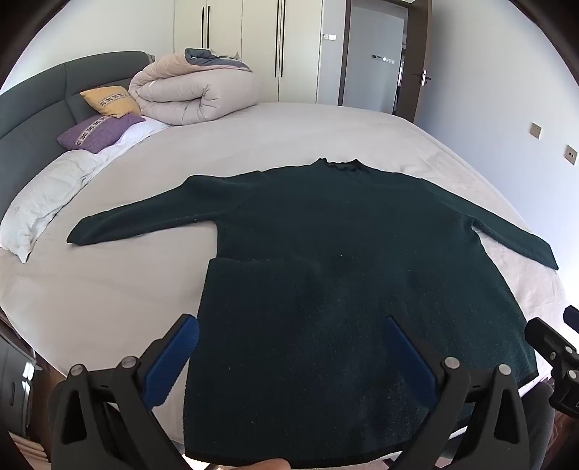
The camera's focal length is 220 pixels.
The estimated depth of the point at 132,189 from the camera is 452 millimetres.
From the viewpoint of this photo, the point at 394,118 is 1132 millimetres away.
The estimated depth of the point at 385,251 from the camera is 303 millimetres.
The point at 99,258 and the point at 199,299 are 234 millimetres apart.
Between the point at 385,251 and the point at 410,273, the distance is 49 millimetres.
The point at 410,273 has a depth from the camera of 275 millimetres.
